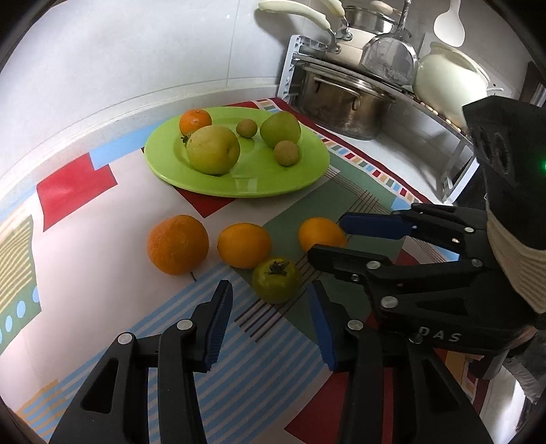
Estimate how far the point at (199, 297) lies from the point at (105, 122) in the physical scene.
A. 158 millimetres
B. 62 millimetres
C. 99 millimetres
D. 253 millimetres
D.
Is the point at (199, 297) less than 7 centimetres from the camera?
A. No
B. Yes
A.
